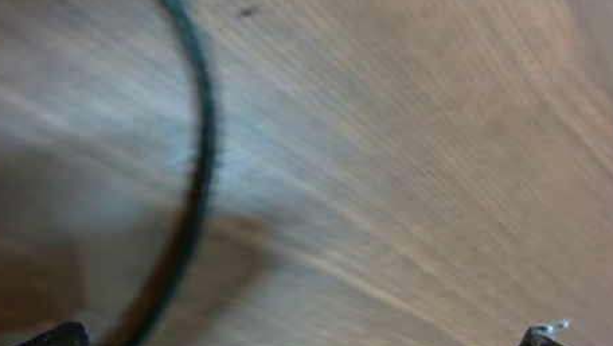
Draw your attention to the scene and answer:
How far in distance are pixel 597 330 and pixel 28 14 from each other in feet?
1.11

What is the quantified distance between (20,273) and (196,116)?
55 mm

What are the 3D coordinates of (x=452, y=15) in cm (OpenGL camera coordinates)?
(5.4, 5.9, -16.6)

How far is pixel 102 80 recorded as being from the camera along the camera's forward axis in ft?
0.34

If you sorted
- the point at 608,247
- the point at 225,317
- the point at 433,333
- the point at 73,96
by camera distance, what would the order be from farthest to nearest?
the point at 608,247 → the point at 433,333 → the point at 225,317 → the point at 73,96

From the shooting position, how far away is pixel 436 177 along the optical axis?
0.17m

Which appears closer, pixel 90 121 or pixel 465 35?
pixel 90 121

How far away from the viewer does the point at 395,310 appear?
168mm

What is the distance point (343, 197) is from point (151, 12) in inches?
3.11

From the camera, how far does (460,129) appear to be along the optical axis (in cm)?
17.6

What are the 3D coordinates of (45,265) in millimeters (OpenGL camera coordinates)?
(-61, -22, -100)

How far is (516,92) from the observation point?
19.4cm

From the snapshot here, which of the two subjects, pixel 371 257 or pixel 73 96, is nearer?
pixel 73 96

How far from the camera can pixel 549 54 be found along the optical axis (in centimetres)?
20.4

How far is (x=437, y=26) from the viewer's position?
0.531 feet

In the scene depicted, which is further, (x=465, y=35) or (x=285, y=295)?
(x=465, y=35)

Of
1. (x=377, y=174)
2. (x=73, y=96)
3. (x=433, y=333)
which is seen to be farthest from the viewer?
(x=433, y=333)

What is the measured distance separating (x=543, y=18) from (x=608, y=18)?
38mm

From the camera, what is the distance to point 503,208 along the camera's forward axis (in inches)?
7.86

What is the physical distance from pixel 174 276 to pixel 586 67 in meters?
0.23

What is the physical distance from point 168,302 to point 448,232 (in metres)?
0.12

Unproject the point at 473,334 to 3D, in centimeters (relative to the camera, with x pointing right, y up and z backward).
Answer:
(7.8, -7.6, -20.0)

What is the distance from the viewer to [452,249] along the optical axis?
18.3 cm
